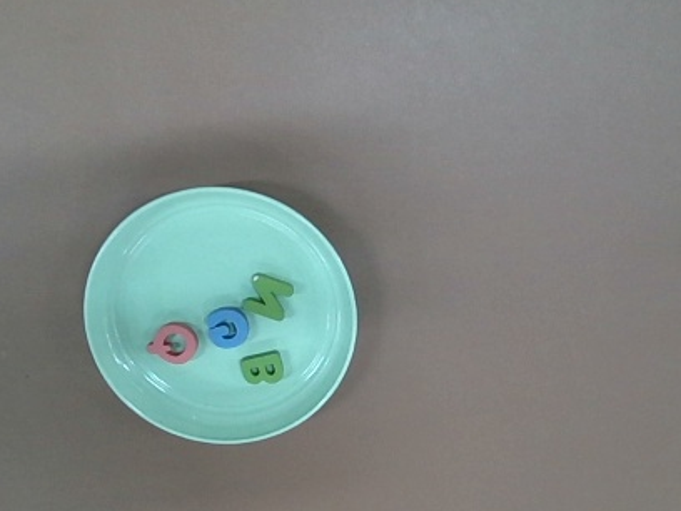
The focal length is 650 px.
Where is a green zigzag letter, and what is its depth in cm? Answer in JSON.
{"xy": [269, 298], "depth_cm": 48.3}
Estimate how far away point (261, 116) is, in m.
0.455
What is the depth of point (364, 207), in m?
0.475
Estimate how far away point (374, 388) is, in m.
0.516
